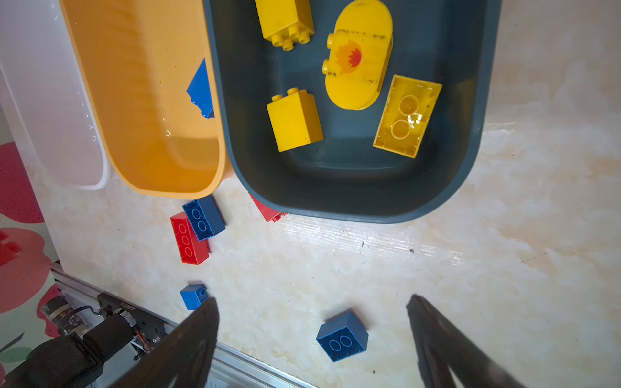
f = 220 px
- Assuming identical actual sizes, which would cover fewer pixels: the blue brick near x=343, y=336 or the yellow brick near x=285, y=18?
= the blue brick
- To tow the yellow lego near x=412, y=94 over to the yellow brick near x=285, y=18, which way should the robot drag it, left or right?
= left
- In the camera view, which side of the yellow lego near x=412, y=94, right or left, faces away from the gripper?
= right
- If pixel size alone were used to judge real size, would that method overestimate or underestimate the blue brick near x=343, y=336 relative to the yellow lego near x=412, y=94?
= underestimate
